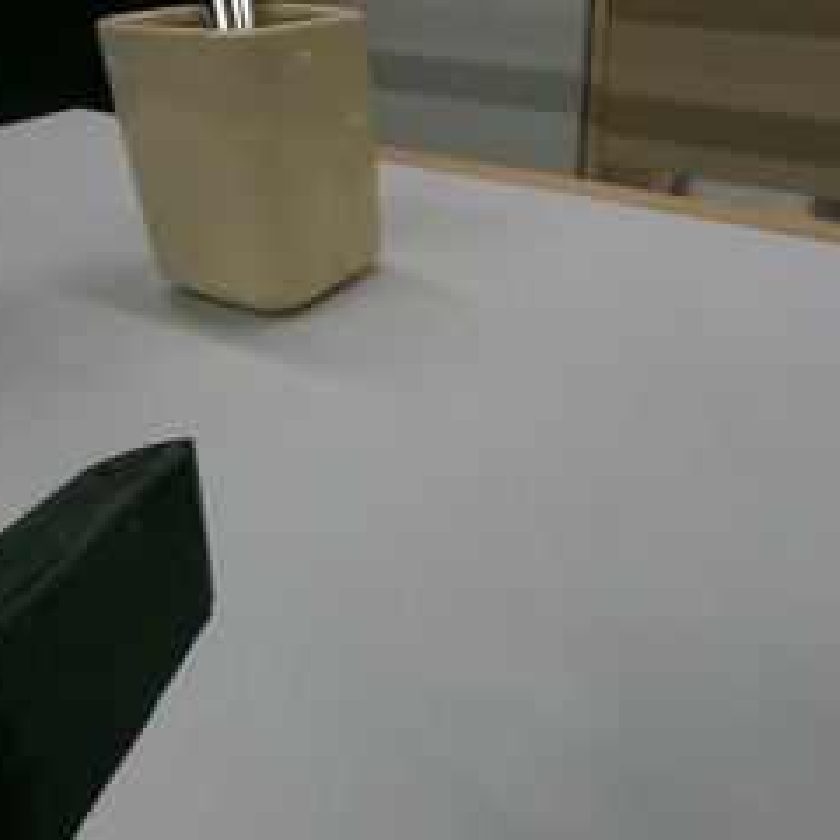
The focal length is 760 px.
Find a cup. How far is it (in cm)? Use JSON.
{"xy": [246, 148], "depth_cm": 27.6}
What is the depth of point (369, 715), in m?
0.165
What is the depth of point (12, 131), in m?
0.579
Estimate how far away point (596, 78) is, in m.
1.441
